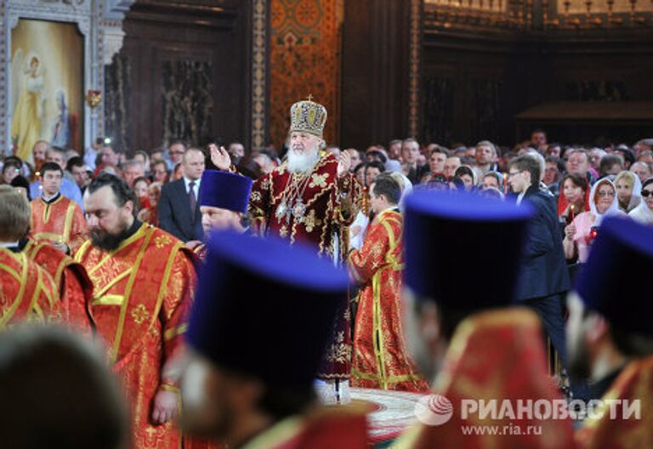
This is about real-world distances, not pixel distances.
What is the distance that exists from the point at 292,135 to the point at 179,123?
40.6 ft

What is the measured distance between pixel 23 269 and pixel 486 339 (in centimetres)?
301

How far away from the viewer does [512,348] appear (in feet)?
8.43

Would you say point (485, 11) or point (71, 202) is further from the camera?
point (485, 11)

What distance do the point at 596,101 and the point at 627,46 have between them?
1.27 m

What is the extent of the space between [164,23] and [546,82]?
30.9 ft

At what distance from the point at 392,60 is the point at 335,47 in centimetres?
119

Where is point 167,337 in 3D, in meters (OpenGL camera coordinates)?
(-0.74, -0.52, -6.26)

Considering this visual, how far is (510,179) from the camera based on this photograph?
10102 millimetres

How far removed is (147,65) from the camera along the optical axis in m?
20.9

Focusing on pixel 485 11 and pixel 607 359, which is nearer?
pixel 607 359

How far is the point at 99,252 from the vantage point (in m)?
6.30

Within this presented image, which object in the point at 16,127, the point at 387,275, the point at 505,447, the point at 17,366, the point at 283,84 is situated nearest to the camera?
the point at 17,366

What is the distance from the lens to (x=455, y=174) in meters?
13.1

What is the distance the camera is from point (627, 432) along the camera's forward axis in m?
2.85

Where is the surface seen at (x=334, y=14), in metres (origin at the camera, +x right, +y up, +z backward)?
(0.14, 3.74, -23.91)

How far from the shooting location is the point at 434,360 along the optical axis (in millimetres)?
2658

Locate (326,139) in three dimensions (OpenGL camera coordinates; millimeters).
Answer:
(-8, 1544, -24312)

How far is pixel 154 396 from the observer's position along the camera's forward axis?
626 centimetres

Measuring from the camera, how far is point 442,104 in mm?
25641

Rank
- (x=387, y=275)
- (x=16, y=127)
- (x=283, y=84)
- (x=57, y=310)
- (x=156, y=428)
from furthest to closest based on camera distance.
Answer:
1. (x=283, y=84)
2. (x=16, y=127)
3. (x=387, y=275)
4. (x=156, y=428)
5. (x=57, y=310)

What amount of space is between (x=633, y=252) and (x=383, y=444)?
212 inches

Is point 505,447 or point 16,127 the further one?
point 16,127
